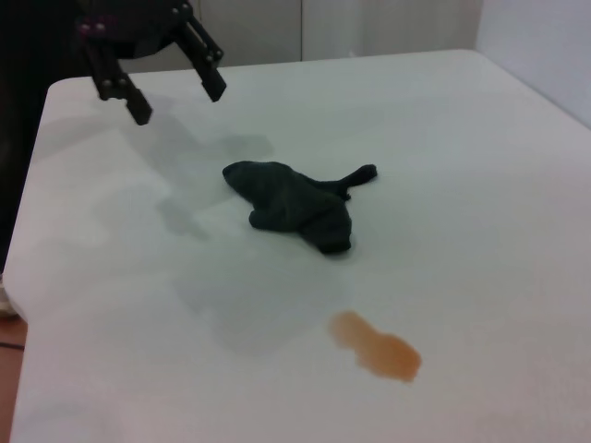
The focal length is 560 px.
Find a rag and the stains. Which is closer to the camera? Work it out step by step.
Rag: pixel (290, 205), depth ≈ 45.0 cm
Stains: pixel (376, 346), depth ≈ 37.2 cm
Comparison: 37.2 < 45.0
Closer to the camera: stains
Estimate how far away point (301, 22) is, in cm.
177.0
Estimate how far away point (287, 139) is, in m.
0.591
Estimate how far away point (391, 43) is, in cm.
123.6
